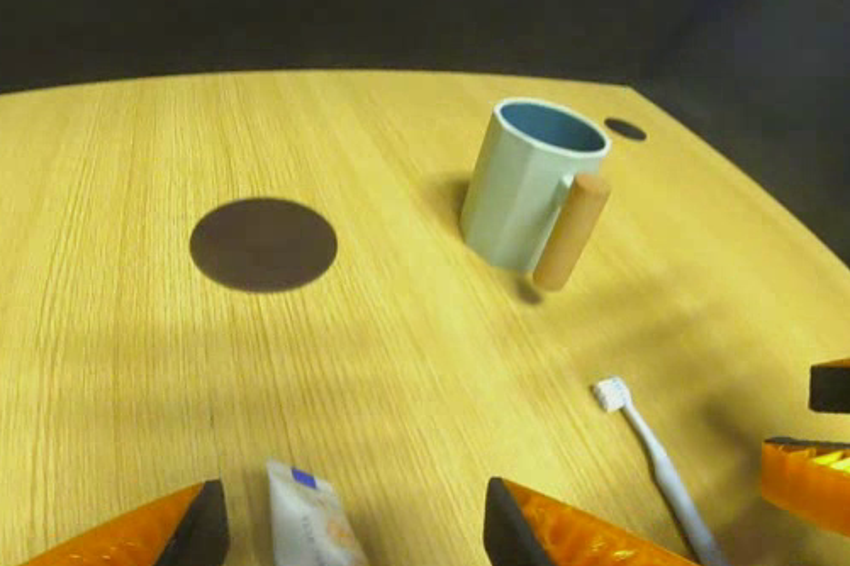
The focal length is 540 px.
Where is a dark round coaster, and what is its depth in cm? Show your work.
Position in the image: (260, 241)
Endpoints: (190, 245), (336, 245)
Size in the image = 336 − 190 = 146 px
Actual size ≈ 9.1 cm
Distance = focal length × actual size / size in the image = 540 × 9.1 / 146 = 33.7 cm
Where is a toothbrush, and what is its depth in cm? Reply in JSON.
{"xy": [615, 399], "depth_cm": 26.1}
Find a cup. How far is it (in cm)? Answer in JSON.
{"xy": [531, 207], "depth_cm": 31.1}
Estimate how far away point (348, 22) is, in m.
0.496
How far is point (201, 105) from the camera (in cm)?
46.3
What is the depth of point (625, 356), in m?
0.295
